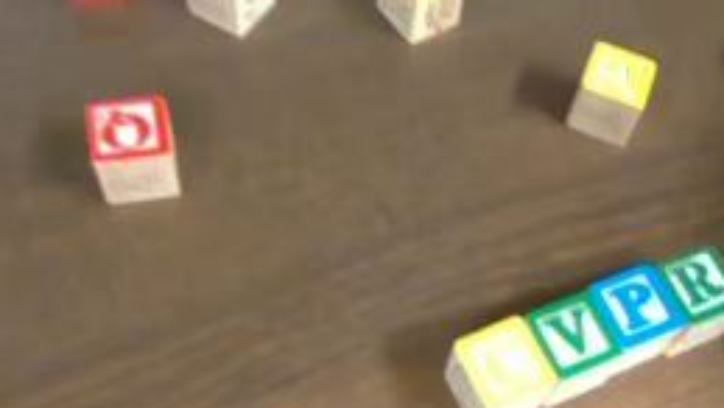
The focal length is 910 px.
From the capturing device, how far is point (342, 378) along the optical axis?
35.9 centimetres

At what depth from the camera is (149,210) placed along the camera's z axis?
0.396 meters

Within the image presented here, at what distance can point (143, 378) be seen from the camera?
356 millimetres

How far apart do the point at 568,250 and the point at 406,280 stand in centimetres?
7.4

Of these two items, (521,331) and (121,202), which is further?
(121,202)

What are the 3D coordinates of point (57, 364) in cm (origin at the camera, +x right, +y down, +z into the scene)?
(-11.4, 6.2, 35.8)

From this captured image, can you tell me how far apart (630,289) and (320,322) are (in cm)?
12.6

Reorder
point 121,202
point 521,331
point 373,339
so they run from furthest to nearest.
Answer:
point 121,202 → point 373,339 → point 521,331

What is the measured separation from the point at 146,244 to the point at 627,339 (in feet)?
0.652

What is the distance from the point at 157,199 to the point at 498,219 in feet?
0.480

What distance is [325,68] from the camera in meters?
0.444

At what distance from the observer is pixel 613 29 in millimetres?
469

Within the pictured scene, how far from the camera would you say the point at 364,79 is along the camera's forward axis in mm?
442

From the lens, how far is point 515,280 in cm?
38.6

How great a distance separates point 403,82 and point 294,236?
9.9cm

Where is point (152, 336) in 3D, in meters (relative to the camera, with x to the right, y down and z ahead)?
(-0.080, 0.052, 0.365)

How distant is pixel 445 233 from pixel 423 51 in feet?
0.339

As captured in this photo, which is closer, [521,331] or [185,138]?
[521,331]

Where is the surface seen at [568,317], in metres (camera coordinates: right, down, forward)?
(0.081, 0.044, 0.345)

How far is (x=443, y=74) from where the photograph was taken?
1.467ft

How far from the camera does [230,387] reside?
35.5cm

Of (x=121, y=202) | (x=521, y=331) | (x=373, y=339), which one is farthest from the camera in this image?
(x=121, y=202)

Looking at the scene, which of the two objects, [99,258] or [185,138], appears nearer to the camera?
[99,258]
